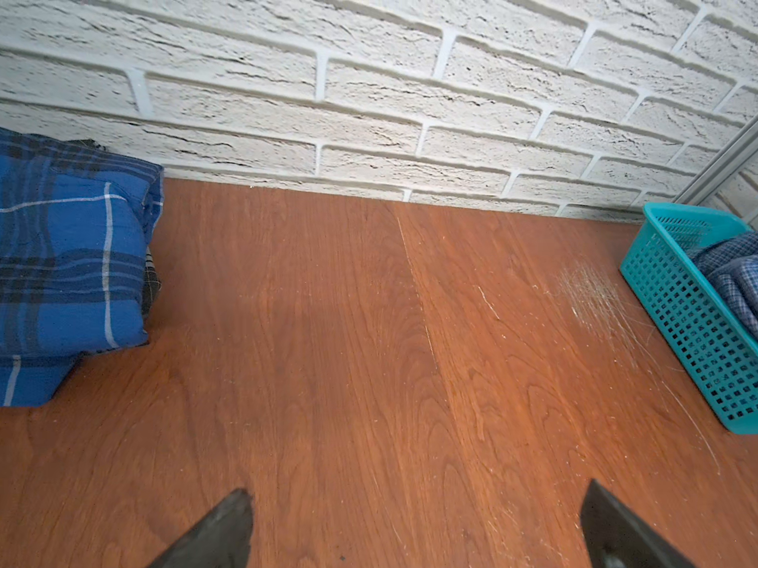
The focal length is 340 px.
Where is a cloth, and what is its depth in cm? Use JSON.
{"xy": [53, 206], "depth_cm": 24.2}
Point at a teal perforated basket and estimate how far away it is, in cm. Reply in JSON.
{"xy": [757, 403], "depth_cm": 40.4}
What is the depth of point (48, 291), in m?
0.223
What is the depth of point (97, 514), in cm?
23.1
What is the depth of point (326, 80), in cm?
37.7
